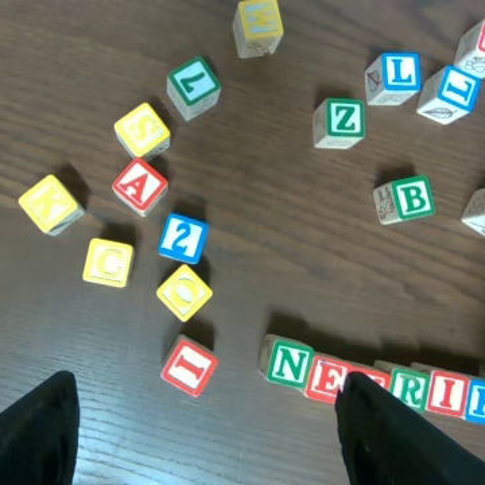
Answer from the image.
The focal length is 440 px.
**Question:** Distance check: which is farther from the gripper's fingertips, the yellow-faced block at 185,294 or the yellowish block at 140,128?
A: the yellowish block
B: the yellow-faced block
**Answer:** A: the yellowish block

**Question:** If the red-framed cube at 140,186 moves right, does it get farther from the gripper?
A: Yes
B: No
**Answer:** B: No

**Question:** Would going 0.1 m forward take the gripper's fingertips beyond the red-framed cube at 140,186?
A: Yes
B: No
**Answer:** B: No

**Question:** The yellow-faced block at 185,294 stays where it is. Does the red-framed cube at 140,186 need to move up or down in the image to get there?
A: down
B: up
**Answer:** A: down

